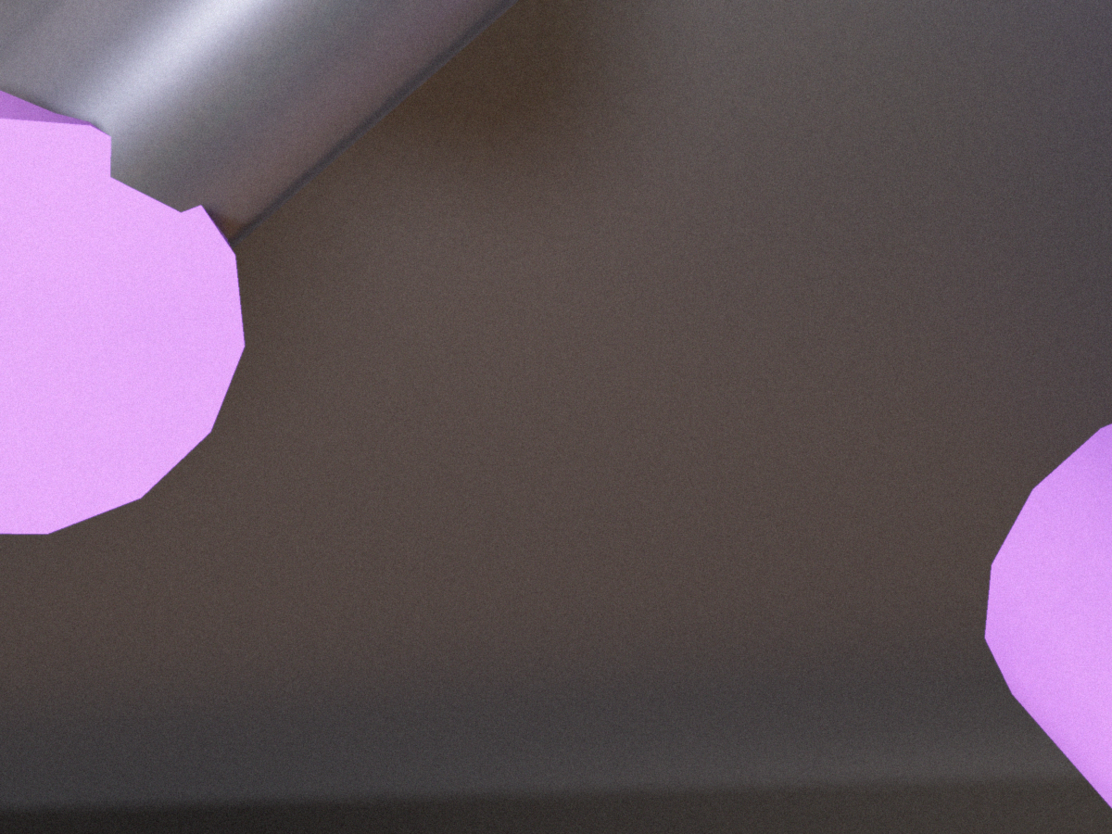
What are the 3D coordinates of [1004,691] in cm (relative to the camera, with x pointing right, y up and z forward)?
(11.8, -7.3, 56.2)

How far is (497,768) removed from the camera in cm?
61.8

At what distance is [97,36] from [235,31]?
0.02m

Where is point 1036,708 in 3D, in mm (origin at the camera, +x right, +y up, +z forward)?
(82, -50, 362)

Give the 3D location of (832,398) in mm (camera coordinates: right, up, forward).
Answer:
(67, 5, 518)

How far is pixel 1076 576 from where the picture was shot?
1.126 feet

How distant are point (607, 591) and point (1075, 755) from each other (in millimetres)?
228

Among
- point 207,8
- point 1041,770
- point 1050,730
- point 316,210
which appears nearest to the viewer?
point 207,8

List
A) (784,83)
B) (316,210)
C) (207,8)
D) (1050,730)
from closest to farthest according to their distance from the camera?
(207,8) < (1050,730) < (784,83) < (316,210)

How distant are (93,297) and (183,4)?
47mm

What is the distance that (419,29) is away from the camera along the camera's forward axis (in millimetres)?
295

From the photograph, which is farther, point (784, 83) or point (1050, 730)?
point (784, 83)

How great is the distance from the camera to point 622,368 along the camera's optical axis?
0.53 meters

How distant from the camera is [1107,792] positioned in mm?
345

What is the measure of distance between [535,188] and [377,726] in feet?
0.63

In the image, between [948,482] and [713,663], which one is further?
[713,663]

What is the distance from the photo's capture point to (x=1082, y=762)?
35.0 cm

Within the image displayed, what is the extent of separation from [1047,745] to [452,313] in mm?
199

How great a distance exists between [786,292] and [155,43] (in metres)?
0.24

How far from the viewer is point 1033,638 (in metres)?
0.35

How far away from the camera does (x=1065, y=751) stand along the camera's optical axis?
36.0 cm

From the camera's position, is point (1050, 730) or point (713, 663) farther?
point (713, 663)

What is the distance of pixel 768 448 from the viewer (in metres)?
0.53
